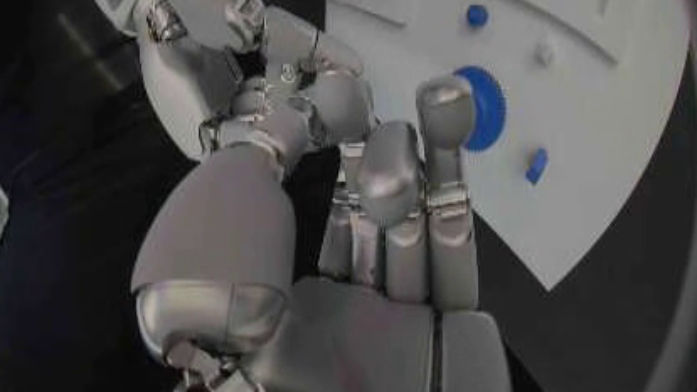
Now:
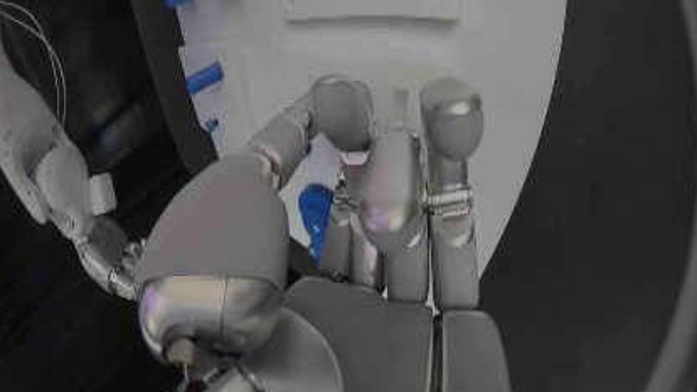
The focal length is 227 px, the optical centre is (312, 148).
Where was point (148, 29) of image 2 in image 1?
out of view
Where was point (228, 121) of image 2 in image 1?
out of view
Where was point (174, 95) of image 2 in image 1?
out of view
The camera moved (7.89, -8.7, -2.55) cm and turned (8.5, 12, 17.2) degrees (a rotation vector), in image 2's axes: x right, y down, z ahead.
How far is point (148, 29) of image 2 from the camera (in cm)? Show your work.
Same point in image 1: out of view, so can't triangulate
Estimated depth ≈ 39.3 cm
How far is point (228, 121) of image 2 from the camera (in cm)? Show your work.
Same point in image 1: out of view, so can't triangulate
Estimated depth ≈ 25.7 cm
